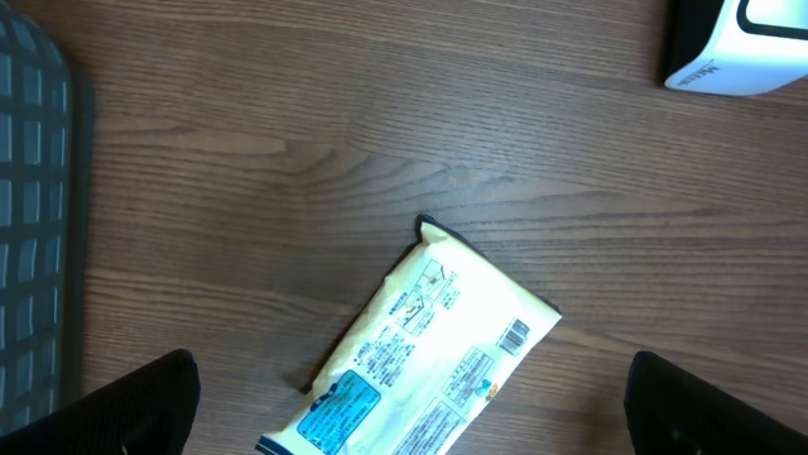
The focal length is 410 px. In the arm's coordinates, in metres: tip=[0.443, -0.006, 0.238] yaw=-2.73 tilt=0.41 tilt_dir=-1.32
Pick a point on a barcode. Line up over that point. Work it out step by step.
Barcode: pixel (514, 339)
Where the gripper would land: (383, 253)
Offset right in the image ~ 0.098 m
Offset up in the image ~ -0.060 m
Image right, in the arm's axes = (cos(yaw), sin(yaw)) = (cos(-2.73), sin(-2.73)) = (-0.916, -0.400)
Image up, in the arm's axes = (-sin(yaw), cos(yaw)) = (0.400, -0.916)
Move = offset right * image right + offset up * image up = 0.098 * (-0.916, -0.400) + (-0.060) * (0.400, -0.916) = (-0.114, 0.016) m
Target = tip + move = (0.443, -0.006) + (-0.114, 0.016) = (0.329, 0.010) m
Length of the move = sqrt((-0.114)**2 + 0.016**2) = 0.115 m
Lined up to begin with (within 0.02 m)? 0.115 >= 0.02, so no
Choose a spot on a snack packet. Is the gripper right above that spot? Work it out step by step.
Snack packet: pixel (447, 329)
Where the gripper would land: (383, 253)
Offset right in the image ~ 0.050 m
Offset up in the image ~ -0.056 m
Image right, in the arm's axes = (cos(yaw), sin(yaw)) = (cos(-2.73), sin(-2.73)) = (-0.916, -0.400)
Image up, in the arm's axes = (-sin(yaw), cos(yaw)) = (0.400, -0.916)
Move = offset right * image right + offset up * image up = 0.050 * (-0.916, -0.400) + (-0.056) * (0.400, -0.916) = (-0.068, 0.031) m
Target = tip + move = (0.443, -0.006) + (-0.068, 0.031) = (0.375, 0.025) m
Length of the move = sqrt((-0.068)**2 + 0.031**2) = 0.075 m
Lined up (within 0.02 m)? 0.075 >= 0.02, so no
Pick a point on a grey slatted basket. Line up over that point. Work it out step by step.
Grey slatted basket: pixel (46, 90)
Where the gripper would land: (383, 253)
Offset right in the image ~ -0.213 m
Offset up in the image ~ 0.109 m
Image right, in the arm's axes = (cos(yaw), sin(yaw)) = (cos(-2.73), sin(-2.73)) = (-0.916, -0.400)
Image up, in the arm's axes = (-sin(yaw), cos(yaw)) = (0.400, -0.916)
Move = offset right * image right + offset up * image up = -0.213 * (-0.916, -0.400) + 0.109 * (0.400, -0.916) = (0.239, -0.015) m
Target = tip + move = (0.443, -0.006) + (0.239, -0.015) = (0.682, -0.021) m
Length of the move = sqrt(0.239**2 + (-0.015)**2) = 0.239 m
Lined up to begin with (within 0.02 m)? 0.239 >= 0.02, so no
